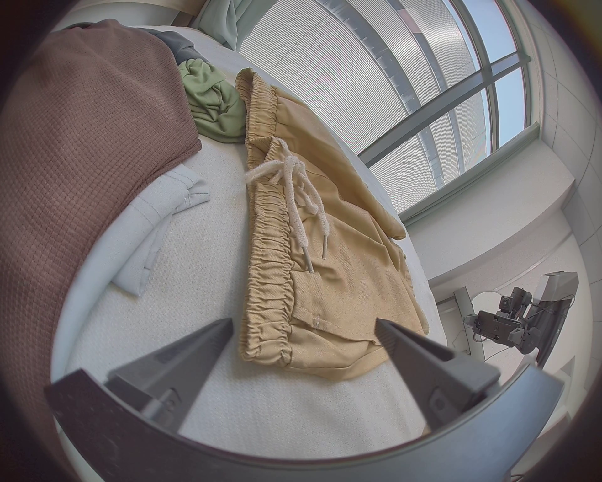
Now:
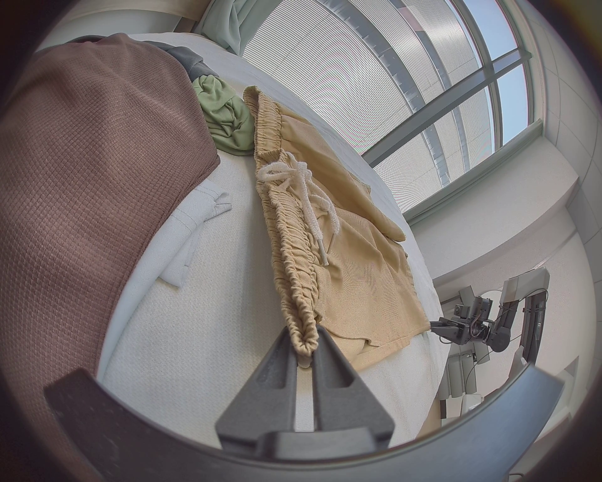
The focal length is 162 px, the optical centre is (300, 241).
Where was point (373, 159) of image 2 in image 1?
[367, 160]
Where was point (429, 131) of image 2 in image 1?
[424, 133]
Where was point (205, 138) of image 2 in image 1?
[185, 120]
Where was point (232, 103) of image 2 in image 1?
[220, 86]
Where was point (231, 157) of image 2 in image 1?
[216, 143]
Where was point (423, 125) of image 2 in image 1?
[418, 126]
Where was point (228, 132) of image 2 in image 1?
[214, 116]
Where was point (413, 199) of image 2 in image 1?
[407, 200]
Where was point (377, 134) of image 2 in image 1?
[372, 135]
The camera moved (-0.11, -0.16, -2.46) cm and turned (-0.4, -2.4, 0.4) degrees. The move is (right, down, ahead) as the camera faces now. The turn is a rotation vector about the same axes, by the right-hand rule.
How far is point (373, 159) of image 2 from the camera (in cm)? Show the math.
In image 1: (367, 160)
Lens distortion: too large to triangulate
Depth by eye ≈ 126.4 cm
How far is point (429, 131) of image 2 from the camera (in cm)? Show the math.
In image 1: (424, 133)
Lens distortion: too large to triangulate
Depth by eye ≈ 99.6 cm
